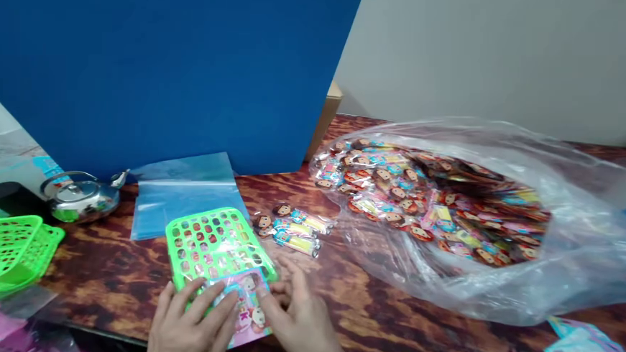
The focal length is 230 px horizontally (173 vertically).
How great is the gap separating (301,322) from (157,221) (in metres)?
0.389

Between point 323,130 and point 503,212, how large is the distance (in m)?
0.510

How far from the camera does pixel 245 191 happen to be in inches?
23.44

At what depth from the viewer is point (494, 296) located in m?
0.442

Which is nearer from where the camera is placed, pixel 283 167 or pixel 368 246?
pixel 368 246

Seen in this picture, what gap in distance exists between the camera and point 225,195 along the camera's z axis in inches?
22.11

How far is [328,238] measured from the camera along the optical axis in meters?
0.531

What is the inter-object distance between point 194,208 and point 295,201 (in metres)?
0.257

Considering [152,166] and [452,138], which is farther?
[452,138]

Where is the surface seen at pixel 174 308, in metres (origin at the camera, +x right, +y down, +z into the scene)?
(-0.163, 0.212, 0.241)

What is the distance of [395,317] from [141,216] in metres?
0.561

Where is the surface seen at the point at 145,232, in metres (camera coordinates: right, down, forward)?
(-0.356, 0.164, 0.419)

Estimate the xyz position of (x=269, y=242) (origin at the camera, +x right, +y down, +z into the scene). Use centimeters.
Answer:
(-9.6, 19.3, 48.5)

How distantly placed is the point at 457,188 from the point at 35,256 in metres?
0.961

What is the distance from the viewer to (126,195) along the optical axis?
485 millimetres

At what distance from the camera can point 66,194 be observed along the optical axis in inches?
14.18

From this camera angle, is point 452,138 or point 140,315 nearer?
point 140,315

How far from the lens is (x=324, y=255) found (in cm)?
49.6

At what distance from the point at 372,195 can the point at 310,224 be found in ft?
0.695

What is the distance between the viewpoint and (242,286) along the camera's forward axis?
308 mm

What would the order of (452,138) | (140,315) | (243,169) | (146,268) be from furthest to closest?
(452,138) → (243,169) → (146,268) → (140,315)

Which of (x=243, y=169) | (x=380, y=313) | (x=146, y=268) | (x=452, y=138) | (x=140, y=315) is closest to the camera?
(x=140, y=315)

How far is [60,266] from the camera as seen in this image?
1.075ft
